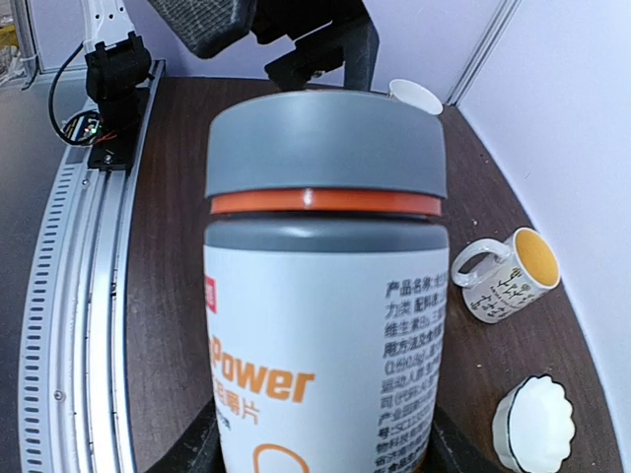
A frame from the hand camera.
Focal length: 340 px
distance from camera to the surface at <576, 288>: 51 cm
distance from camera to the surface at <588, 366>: 43 cm
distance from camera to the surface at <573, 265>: 52 cm
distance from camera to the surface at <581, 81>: 47 cm
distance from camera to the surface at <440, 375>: 36 cm
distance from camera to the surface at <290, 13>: 15 cm
